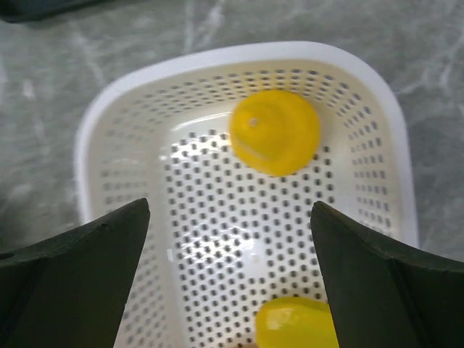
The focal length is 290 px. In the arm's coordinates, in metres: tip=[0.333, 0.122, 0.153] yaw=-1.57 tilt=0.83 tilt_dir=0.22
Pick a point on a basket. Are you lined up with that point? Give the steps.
Basket: pixel (229, 246)
Where the gripper would land if lowered vertically: (264, 181)
Error right in the picture ≈ -0.035 m
Error up in the picture ≈ -0.069 m
Picture right, in the arm's axes = (cos(yaw), sin(yaw)) = (cos(-1.57), sin(-1.57)) = (0.001, -1.000)
Picture up, in the arm's axes = (-sin(yaw), cos(yaw)) = (1.000, 0.001)
Move = error right × picture right + error up × picture up = -0.035 × (0.001, -1.000) + (-0.069) × (1.000, 0.001) = (-0.069, 0.035) m
Target = tip + move = (0.333, 0.122) + (-0.069, 0.035) = (0.264, 0.157) m
Distance to move = √((-0.069)² + 0.035²) = 0.077 m
Lined up (within 0.02 m)? 0.077 ≥ 0.02, so no
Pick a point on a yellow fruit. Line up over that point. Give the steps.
Yellow fruit: pixel (274, 132)
Where the gripper would land if lowered vertically: (264, 181)
Error right in the picture ≈ 0.018 m
Error up in the picture ≈ 0.042 m
Picture right, in the arm's axes = (cos(yaw), sin(yaw)) = (cos(-1.57), sin(-1.57)) = (0.001, -1.000)
Picture up, in the arm's axes = (-sin(yaw), cos(yaw)) = (1.000, 0.001)
Move = error right × picture right + error up × picture up = 0.018 × (0.001, -1.000) + 0.042 × (1.000, 0.001) = (0.042, -0.018) m
Target = tip + move = (0.333, 0.122) + (0.042, -0.018) = (0.375, 0.104) m
Distance to move = √(0.042² + (-0.018)²) = 0.046 m
Lined up to begin with (within 0.02 m)? 0.046 ≥ 0.02, so no
